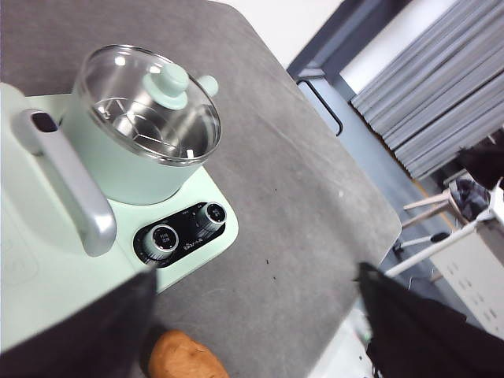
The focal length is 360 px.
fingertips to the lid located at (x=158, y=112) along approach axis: 28.2cm.
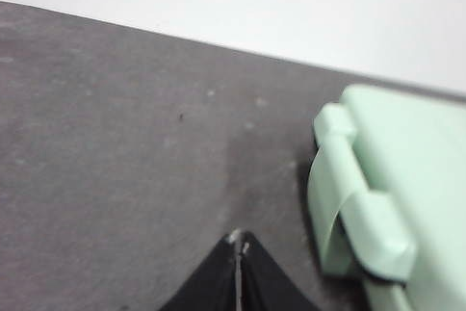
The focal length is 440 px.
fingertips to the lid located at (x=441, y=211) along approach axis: 11.4cm.
